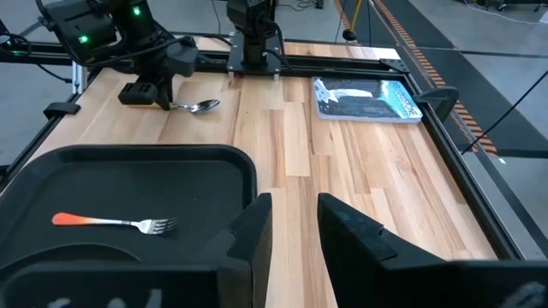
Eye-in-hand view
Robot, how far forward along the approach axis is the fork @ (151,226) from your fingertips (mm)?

Approximately 223 millimeters.

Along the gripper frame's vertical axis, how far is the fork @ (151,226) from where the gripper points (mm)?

Move the gripper 166 millimeters down.

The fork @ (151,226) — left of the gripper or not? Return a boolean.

true

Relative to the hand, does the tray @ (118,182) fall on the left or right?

The answer is left.

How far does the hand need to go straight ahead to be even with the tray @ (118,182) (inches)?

About 11 inches.

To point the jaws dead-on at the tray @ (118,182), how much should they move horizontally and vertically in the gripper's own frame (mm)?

It's 248 millimeters left and 132 millimeters down.

